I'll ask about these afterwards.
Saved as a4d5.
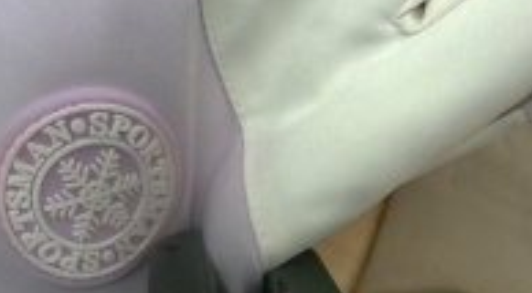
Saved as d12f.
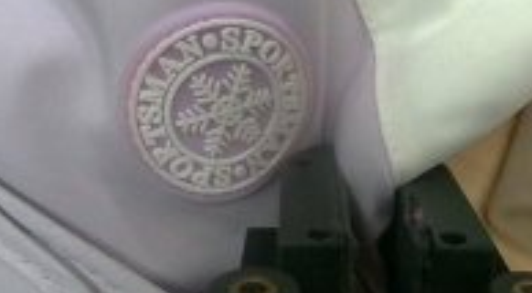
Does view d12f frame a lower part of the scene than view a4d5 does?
yes
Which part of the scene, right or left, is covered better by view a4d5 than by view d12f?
right
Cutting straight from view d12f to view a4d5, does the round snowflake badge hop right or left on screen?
left
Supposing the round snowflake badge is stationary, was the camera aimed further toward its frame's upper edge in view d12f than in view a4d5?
no
